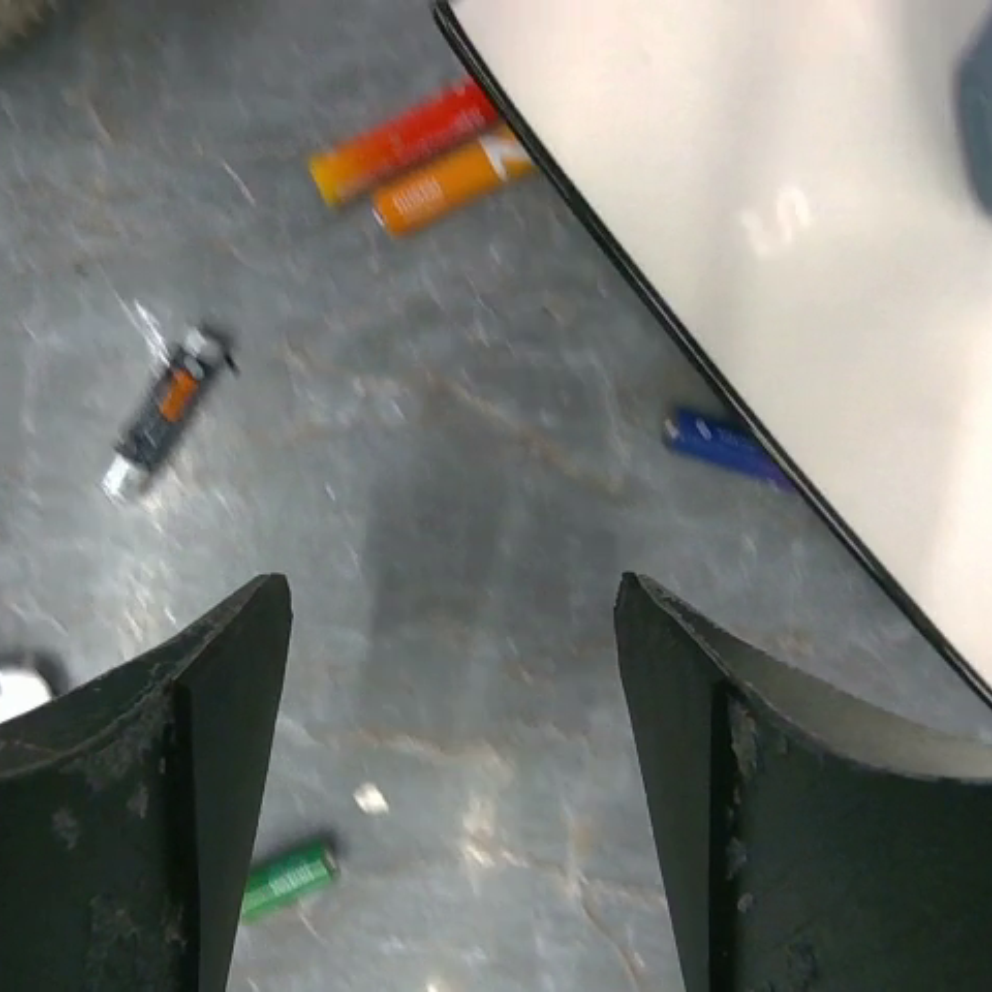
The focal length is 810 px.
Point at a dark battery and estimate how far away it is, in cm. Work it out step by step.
Location: (201, 356)
Opposite edges: (108, 492), (220, 333)
Size in the image = sqrt((220 - 108)^2 + (492 - 333)^2) = 194 px
Physical size ≈ 4.6 cm
Distance = focal length * physical size / size in the image = 810 * 4.6 / 194 = 19.2 cm
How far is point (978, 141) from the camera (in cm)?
17.0
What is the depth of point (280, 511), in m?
0.191
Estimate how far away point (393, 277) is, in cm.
18.5
